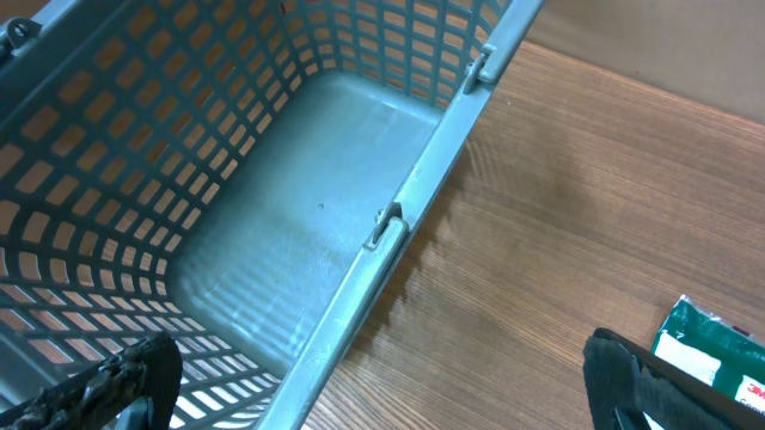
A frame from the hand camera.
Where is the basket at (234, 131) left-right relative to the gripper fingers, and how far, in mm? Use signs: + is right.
-173
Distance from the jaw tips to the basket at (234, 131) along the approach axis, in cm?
37
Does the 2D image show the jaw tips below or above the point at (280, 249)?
below
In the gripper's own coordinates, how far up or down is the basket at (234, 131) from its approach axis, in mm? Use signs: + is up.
-38
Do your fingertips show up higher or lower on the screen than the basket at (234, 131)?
lower
